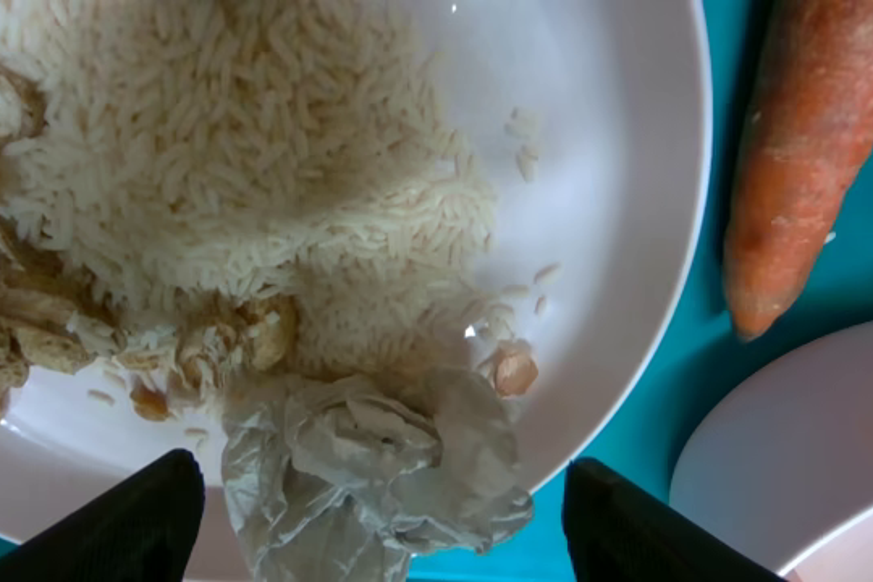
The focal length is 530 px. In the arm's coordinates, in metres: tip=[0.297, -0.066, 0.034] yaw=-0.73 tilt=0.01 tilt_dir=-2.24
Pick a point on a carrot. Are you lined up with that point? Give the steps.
Carrot: at (802, 146)
Going straight down, the gripper lands at: (380, 478)
Error right in the picture ≈ 0.071 m
Error up in the picture ≈ 0.057 m
Picture right, in the arm's axes = (cos(yaw), sin(yaw)) = (cos(-0.73), sin(-0.73)) = (0.745, -0.667)
Picture up, in the arm's axes = (-sin(yaw), cos(yaw)) = (0.667, 0.745)
Move = error right × picture right + error up × picture up = 0.071 × (0.745, -0.667) + 0.057 × (0.667, 0.745) = (0.091, -0.005) m
Target = tip + move = (0.297, -0.066) + (0.091, -0.005) = (0.388, -0.071) m
Length of the move = √(0.091² + (-0.005)²) = 0.091 m
Lined up (within 0.02 m)? 0.091 ≥ 0.02, so no
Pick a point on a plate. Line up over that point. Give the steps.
Plate: at (626, 193)
Going straight down, the gripper lands at: (380, 478)
Error right in the picture ≈ 0.046 m
Error up in the picture ≈ 0.046 m
Picture right, in the arm's axes = (cos(yaw), sin(yaw)) = (cos(-0.73), sin(-0.73)) = (0.745, -0.667)
Picture up, in the arm's axes = (-sin(yaw), cos(yaw)) = (0.667, 0.745)
Move = error right × picture right + error up × picture up = 0.046 × (0.745, -0.667) + 0.046 × (0.667, 0.745) = (0.065, 0.004) m
Target = tip + move = (0.297, -0.066) + (0.065, 0.004) = (0.362, -0.062) m
Length of the move = √(0.065² + 0.004²) = 0.065 m
Lined up to begin with (within 0.02 m)? 0.065 ≥ 0.02, so no
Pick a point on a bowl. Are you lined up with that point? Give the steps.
Bowl: at (802, 469)
Going straight down, the gripper lands at: (380, 478)
Error right in the picture ≈ 0.085 m
Error up in the picture ≈ -0.005 m
Picture right, in the arm's axes = (cos(yaw), sin(yaw)) = (cos(-0.73), sin(-0.73)) = (0.745, -0.667)
Picture up, in the arm's axes = (-sin(yaw), cos(yaw)) = (0.667, 0.745)
Move = error right × picture right + error up × picture up = 0.085 × (0.745, -0.667) + (-0.005) × (0.667, 0.745) = (0.060, -0.060) m
Target = tip + move = (0.297, -0.066) + (0.060, -0.060) = (0.357, -0.126) m
Length of the move = √(0.060² + (-0.060)²) = 0.085 m
Lined up (within 0.02 m)? 0.085 ≥ 0.02, so no
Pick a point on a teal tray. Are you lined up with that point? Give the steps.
Teal tray: at (660, 422)
Going straight down, the gripper lands at: (380, 478)
Error right in the picture ≈ 0.075 m
Error up in the picture ≈ -0.020 m (measured parallel to the ground, though from here the point appears above the landing spot)
Picture right, in the arm's axes = (cos(yaw), sin(yaw)) = (cos(-0.73), sin(-0.73)) = (0.745, -0.667)
Picture up, in the arm's axes = (-sin(yaw), cos(yaw)) = (0.667, 0.745)
Move = error right × picture right + error up × picture up = 0.075 × (0.745, -0.667) + (-0.020) × (0.667, 0.745) = (0.043, -0.065) m
Target = tip + move = (0.297, -0.066) + (0.043, -0.065) = (0.340, -0.131) m
Length of the move = √(0.043² + (-0.065)²) = 0.078 m
Lined up (within 0.02 m)? 0.078 ≥ 0.02, so no
